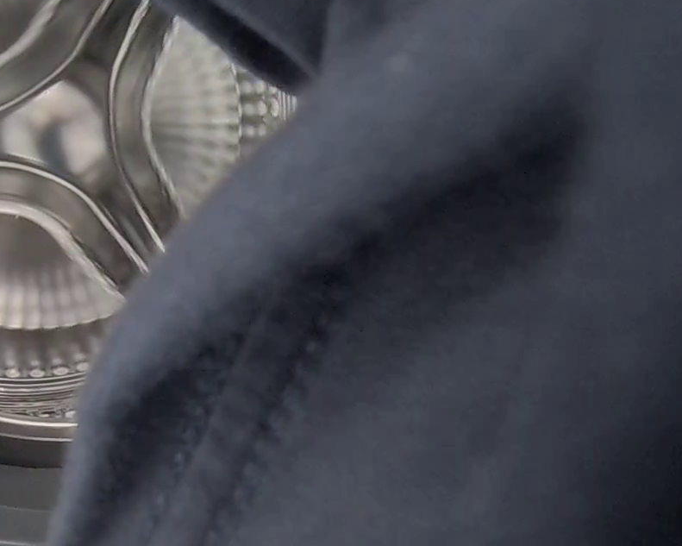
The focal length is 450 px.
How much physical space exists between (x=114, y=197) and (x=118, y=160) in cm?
3.3

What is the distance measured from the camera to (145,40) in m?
0.358

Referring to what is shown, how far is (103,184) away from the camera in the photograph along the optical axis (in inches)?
14.32

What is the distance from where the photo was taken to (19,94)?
0.295 meters

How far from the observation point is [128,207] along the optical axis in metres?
0.386

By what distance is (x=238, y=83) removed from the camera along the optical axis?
0.446 meters

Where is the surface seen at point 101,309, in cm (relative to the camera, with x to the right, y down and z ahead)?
(-23.1, 2.8, 39.9)

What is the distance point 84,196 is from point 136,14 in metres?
0.164

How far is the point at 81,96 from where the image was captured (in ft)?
1.076

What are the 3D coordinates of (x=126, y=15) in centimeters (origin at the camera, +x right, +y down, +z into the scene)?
(-17.3, -22.7, 34.1)

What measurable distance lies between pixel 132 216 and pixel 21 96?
5.56 inches

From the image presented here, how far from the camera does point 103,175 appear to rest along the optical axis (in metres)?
0.360

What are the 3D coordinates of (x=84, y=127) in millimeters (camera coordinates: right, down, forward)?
(-206, -129, 337)

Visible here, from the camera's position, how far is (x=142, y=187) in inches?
15.34

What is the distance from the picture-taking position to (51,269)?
1.178 ft
